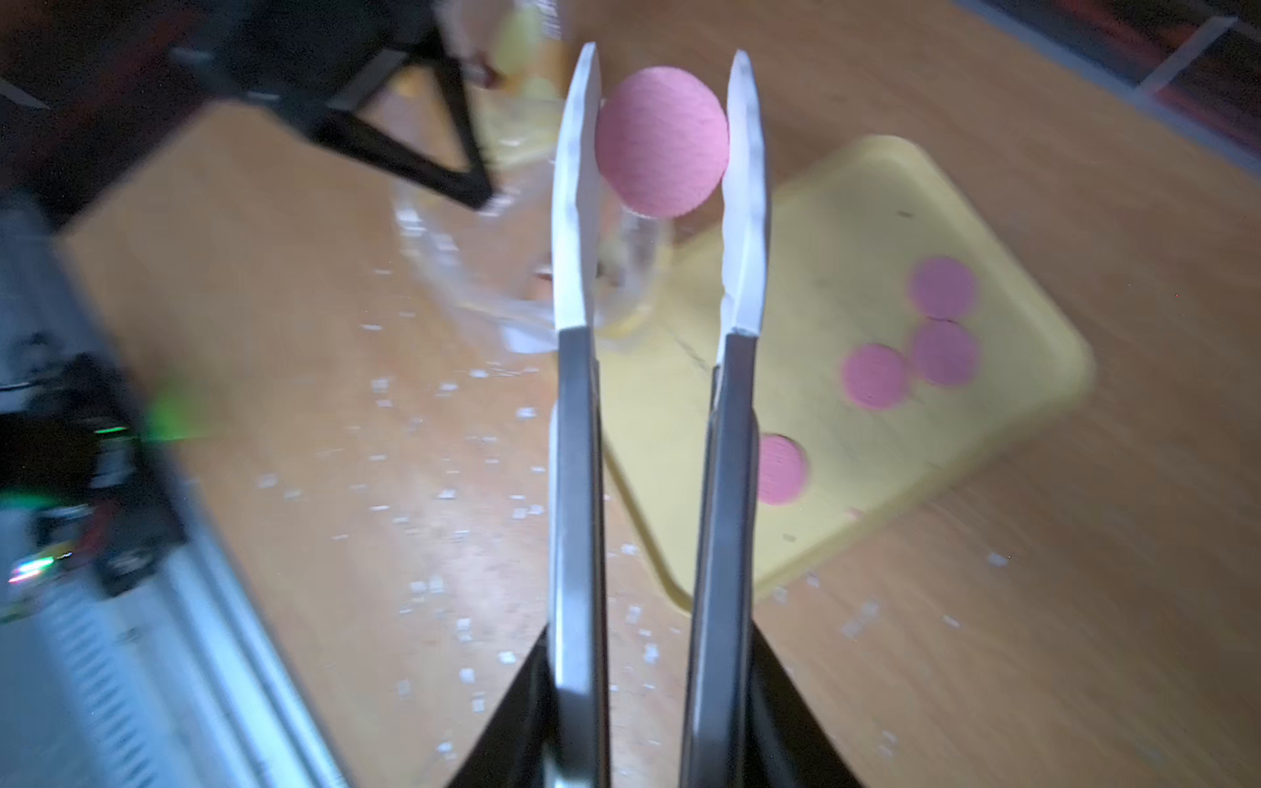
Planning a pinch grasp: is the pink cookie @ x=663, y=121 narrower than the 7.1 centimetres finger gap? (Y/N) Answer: Y
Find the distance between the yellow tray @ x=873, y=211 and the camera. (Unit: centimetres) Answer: From the lens, the yellow tray @ x=873, y=211 is about 32.8 centimetres away.
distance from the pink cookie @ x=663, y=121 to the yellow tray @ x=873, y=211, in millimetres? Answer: The Euclidean distance from the pink cookie @ x=663, y=121 to the yellow tray @ x=873, y=211 measures 285 millimetres.
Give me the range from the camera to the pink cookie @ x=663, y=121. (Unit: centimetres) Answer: Relative to the camera, the pink cookie @ x=663, y=121 sits at a depth of 10.7 centimetres.
